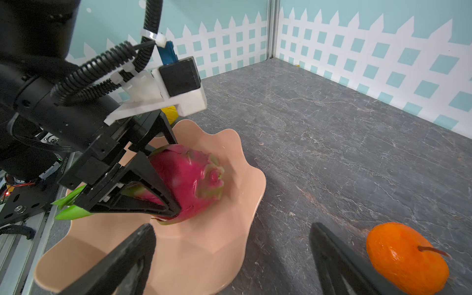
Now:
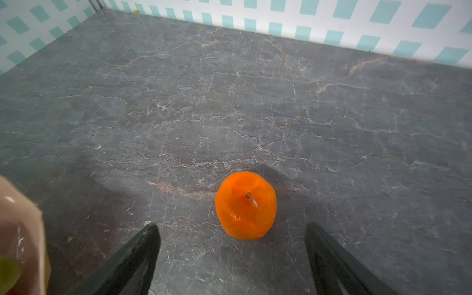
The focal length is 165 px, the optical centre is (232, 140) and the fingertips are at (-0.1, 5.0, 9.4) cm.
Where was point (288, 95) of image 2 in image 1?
[460, 190]
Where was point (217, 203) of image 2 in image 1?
[376, 242]
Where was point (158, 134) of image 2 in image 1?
[309, 157]
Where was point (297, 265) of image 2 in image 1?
out of view
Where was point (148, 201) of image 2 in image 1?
[294, 199]
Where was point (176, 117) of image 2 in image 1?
[326, 152]
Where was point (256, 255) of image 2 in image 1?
out of view
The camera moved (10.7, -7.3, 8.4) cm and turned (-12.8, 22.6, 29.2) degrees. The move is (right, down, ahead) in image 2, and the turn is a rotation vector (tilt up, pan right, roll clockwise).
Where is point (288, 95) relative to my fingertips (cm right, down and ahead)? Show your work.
Same point in image 1: (460, 190)
Lens distortion: small
With the camera's turn undone = (460, 190) rotated by (12.8, -22.6, -29.2) degrees = (327, 75)
Shift in x = 327 - 288 = 39 px
Pixels from centre = 327 - 232 = 95 px
Depth = (focal length · move right - pixels from centre · move ahead) / shift = (165 · 10.7 - 95 · 8.4) / 39 = (1765.5 - 798) / 39 = 967.5 / 39 = 24.8 cm
Right of the camera ≈ 8.5 cm
Down from the camera ≈ -6.4 cm
From the fingertips = (right, down, depth) - fingertips = (8.5, -6.4, 24.8) - (-0.1, 5.0, 9.4) = (8.6, -11.4, 15.4) cm
Would closing now pinch that exact spot? no
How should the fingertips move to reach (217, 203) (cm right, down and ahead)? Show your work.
Same point in image 1: (376, 242)
Lens distortion: small
With the camera's turn undone = (376, 242) rotated by (12.8, -22.6, -29.2) degrees = (298, 136)
Shift in x = 298 - 217 = 81 px
Pixels from centre = 298 - 232 = 66 px
Depth = (focal length · move right - pixels from centre · move ahead) / shift = (165 · 10.7 - 66 · 8.4) / 81 = (1765.5 - 554.4) / 81 = 1211.1 / 81 = 15.0 cm
Right of the camera ≈ -1.3 cm
Down from the camera ≈ 5.4 cm
From the fingertips = (right, down, depth) - fingertips = (-1.3, 5.4, 15.0) - (-0.1, 5.0, 9.4) = (-1.2, 0.4, 5.6) cm
Would closing now pinch that exact spot? no
